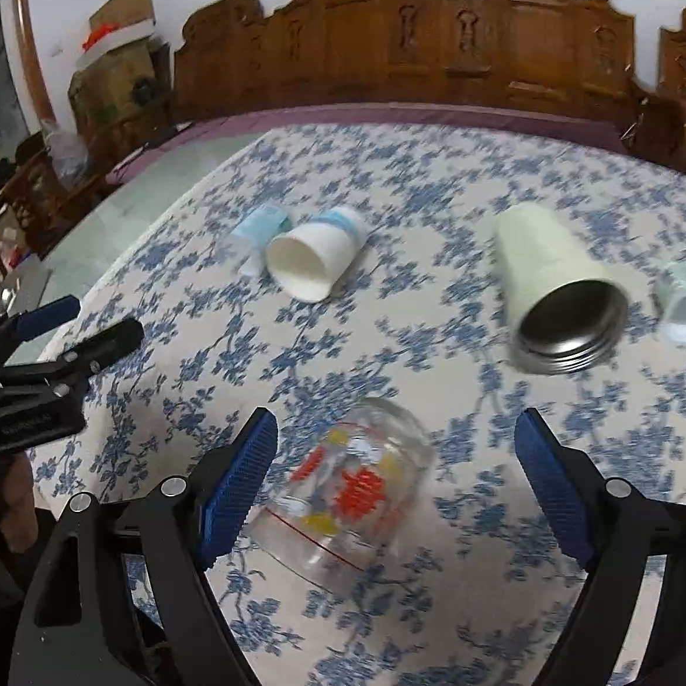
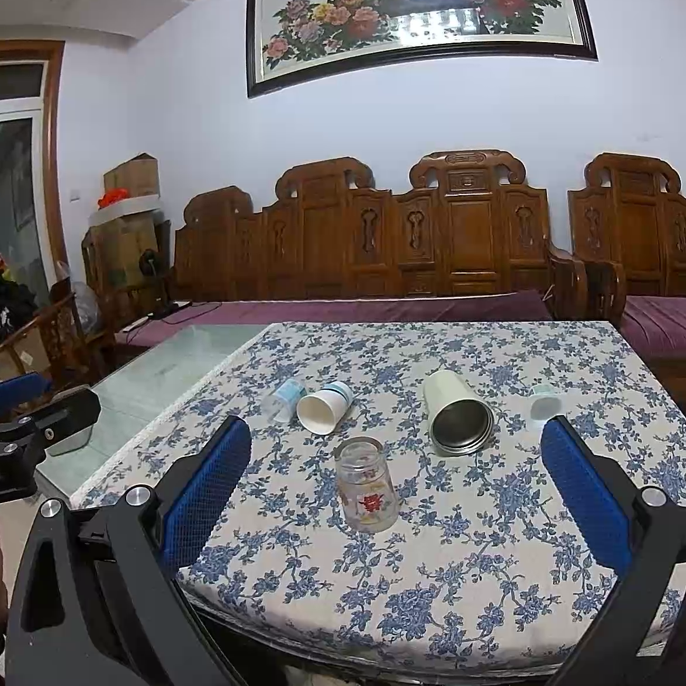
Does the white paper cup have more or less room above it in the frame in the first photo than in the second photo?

less

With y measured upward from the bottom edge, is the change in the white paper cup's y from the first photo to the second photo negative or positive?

negative

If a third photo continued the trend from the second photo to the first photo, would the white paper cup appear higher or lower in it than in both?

higher

